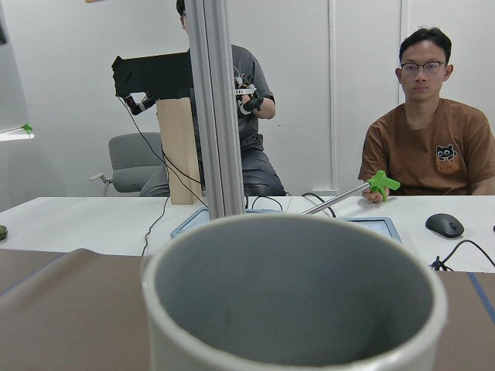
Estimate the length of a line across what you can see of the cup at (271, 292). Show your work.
Real size ≈ 9.1 cm
Edges: (143, 292), (444, 292)
Size in pixels = 444 - 143 = 301 px
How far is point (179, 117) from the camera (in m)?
1.293
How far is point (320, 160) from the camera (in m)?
2.524
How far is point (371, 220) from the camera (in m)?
0.995
